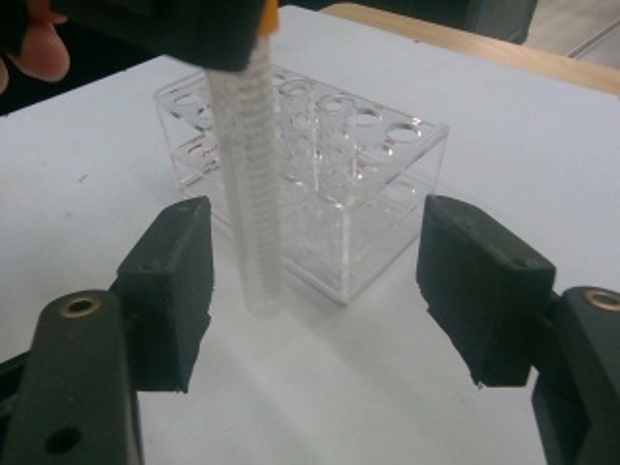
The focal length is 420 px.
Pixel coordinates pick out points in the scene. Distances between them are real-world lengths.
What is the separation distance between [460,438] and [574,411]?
128mm

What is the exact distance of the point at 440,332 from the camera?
21.5 centimetres

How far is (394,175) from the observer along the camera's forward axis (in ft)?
0.632

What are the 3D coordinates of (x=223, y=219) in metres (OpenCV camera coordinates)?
(-0.057, -0.008, 0.277)

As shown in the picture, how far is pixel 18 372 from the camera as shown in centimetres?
6.3

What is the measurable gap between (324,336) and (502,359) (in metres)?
0.140

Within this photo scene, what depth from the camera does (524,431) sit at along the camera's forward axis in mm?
181

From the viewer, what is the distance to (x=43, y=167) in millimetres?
326

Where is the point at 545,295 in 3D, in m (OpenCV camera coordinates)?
(0.042, 0.011, 0.077)

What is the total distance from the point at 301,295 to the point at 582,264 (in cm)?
15.8

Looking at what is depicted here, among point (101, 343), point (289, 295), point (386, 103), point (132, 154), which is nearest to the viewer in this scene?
point (101, 343)

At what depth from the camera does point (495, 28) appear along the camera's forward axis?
160.3 centimetres

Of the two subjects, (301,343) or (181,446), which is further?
(301,343)

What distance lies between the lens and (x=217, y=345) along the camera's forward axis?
213 mm

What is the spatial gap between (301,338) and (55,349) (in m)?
0.164

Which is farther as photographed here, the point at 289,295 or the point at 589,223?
the point at 589,223

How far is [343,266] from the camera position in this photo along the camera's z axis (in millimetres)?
212
